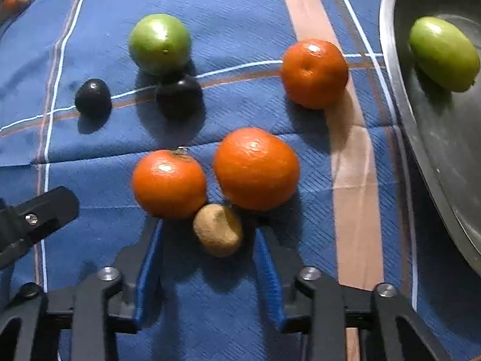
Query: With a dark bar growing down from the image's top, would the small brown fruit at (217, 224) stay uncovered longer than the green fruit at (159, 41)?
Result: yes
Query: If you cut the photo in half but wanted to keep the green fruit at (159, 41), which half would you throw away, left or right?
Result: right
